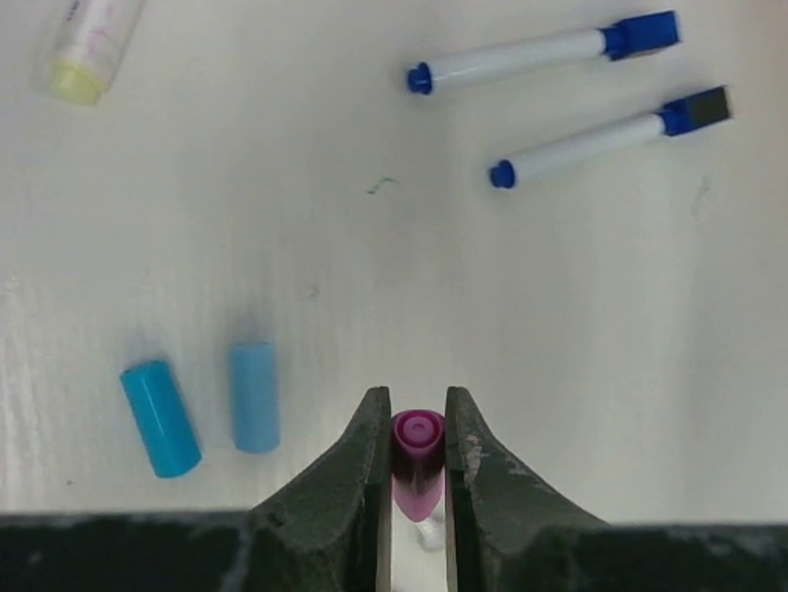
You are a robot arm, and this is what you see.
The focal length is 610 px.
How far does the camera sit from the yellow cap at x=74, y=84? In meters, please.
That's 0.143 m.

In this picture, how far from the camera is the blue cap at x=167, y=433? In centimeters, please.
That's 15.8 cm.

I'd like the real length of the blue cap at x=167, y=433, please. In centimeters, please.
close to 3.1 cm

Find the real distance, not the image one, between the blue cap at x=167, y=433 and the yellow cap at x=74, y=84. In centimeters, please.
Straight line: 8.9 cm.

